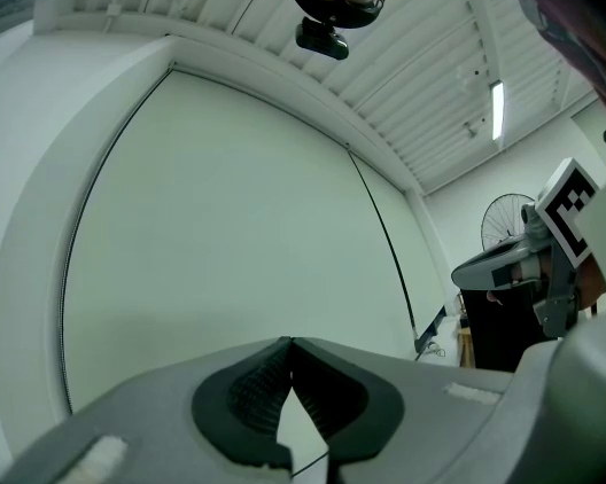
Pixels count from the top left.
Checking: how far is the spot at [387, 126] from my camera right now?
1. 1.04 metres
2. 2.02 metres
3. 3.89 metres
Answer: 2. 2.02 metres
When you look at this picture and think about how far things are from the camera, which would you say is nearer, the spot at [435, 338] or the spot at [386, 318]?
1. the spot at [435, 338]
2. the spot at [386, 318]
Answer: 2. the spot at [386, 318]
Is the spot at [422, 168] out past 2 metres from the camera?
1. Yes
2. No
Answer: 1. Yes
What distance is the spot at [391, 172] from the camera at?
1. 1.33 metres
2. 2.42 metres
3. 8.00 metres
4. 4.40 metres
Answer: 2. 2.42 metres
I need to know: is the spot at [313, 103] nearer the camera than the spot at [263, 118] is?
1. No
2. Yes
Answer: 1. No
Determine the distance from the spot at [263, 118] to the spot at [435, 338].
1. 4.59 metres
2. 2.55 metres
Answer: 2. 2.55 metres
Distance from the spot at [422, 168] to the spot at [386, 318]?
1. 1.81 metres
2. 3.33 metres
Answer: 2. 3.33 metres
